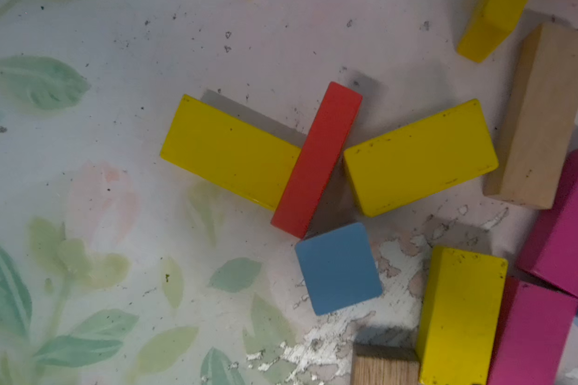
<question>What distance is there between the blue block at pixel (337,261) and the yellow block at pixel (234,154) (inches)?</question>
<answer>2.5</answer>
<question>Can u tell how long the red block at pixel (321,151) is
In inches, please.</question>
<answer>2.4</answer>
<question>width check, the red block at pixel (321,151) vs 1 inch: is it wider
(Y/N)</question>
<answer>N</answer>
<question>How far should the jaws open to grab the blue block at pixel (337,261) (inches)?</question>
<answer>1.2</answer>
